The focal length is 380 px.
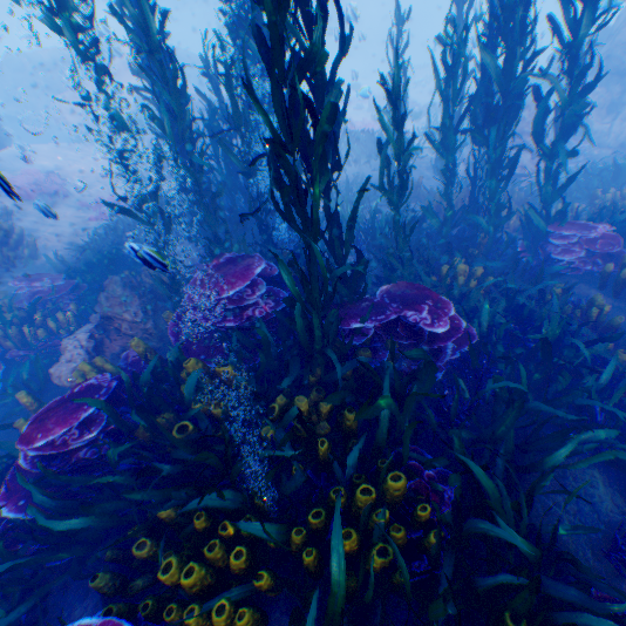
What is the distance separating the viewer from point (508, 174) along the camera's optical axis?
6.53 meters

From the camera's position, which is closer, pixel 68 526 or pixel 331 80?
pixel 68 526

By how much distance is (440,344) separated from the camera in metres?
4.28

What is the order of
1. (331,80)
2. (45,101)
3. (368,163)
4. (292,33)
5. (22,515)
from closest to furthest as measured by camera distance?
(292,33)
(331,80)
(22,515)
(368,163)
(45,101)

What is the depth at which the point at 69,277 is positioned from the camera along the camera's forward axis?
8.93 metres

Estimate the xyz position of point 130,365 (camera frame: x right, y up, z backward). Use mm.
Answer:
(-2694, -787, -5698)

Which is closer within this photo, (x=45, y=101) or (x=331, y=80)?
(x=331, y=80)

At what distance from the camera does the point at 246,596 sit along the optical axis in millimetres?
2537

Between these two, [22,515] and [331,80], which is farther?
[22,515]

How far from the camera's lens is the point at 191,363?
412cm

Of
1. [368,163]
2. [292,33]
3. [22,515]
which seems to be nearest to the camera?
[292,33]

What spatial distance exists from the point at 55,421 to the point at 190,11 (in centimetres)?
8070

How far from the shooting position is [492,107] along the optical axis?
610 centimetres

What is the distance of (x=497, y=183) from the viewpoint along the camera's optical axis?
6.52 m

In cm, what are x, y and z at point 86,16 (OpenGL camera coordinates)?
(-254, 332, -448)

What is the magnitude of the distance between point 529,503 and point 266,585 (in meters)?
2.14

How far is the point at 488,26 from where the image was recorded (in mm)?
6246

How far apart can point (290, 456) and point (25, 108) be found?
33.5 metres

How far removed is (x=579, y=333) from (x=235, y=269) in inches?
207

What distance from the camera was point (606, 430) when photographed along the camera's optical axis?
3508mm

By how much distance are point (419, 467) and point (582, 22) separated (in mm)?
6676

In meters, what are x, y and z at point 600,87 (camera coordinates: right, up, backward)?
(11.23, 8.77, -14.37)

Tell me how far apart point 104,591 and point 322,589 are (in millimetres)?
1722
